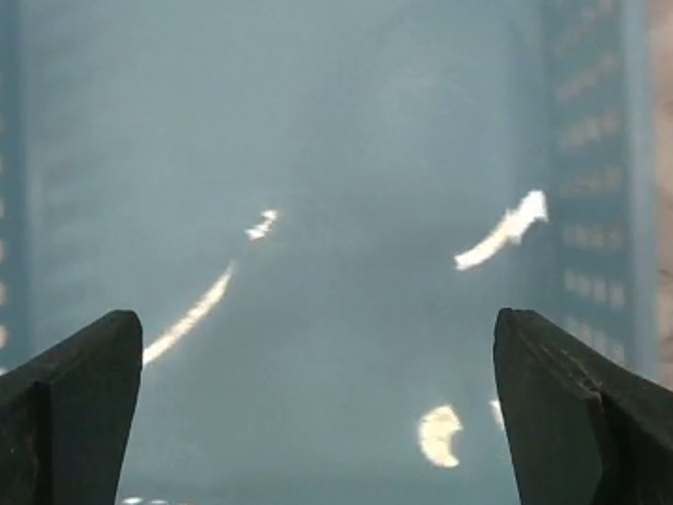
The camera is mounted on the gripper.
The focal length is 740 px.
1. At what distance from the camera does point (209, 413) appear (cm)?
Roughly 27 cm.
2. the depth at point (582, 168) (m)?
Roughly 0.23 m.
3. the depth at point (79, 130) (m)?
Roughly 0.28 m.
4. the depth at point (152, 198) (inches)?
Roughly 11 in.
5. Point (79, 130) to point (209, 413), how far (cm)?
Roughly 12 cm.
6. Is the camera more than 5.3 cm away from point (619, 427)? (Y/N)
Y.
